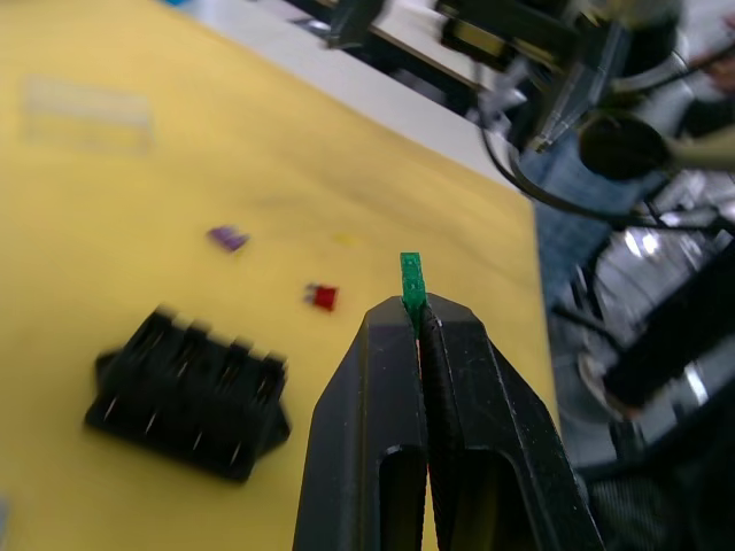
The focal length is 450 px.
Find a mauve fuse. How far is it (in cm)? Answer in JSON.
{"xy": [227, 239], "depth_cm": 27.0}
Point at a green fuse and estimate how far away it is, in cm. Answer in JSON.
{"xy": [411, 281], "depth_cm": 9.9}
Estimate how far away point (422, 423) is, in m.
0.060
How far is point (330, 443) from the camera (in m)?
0.061
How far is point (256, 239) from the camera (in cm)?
28.4
